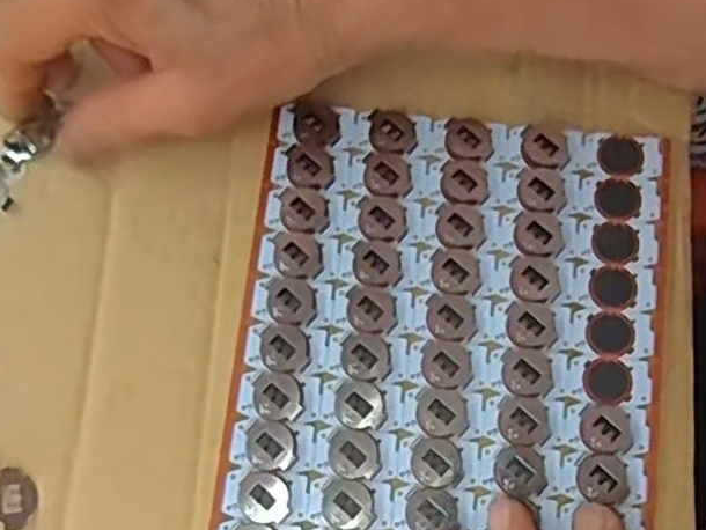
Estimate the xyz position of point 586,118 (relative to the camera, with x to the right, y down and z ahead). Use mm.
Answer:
(94, -58, 321)

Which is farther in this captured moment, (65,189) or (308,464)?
(65,189)

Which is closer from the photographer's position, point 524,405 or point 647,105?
point 524,405

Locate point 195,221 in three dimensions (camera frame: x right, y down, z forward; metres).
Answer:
(-0.059, -0.015, 0.322)

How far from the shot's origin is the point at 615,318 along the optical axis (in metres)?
0.290

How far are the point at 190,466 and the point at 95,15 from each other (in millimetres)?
152

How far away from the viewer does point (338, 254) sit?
308 millimetres

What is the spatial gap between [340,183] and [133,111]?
0.077 meters

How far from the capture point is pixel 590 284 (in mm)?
295

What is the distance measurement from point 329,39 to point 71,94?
12.7 cm

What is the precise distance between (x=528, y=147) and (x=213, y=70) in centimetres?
12.0

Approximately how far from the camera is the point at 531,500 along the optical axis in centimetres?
27.1

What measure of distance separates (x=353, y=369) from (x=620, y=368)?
99 millimetres

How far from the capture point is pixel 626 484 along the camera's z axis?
0.268m

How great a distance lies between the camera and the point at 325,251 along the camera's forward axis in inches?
12.17

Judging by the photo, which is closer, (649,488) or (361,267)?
(649,488)

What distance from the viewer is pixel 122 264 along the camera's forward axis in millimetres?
320

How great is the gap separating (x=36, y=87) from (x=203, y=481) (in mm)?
159

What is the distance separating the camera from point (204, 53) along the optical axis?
0.274 meters

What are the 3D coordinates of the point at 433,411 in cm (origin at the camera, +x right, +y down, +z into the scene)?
(2.9, 5.3, 28.3)

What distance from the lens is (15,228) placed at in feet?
1.082
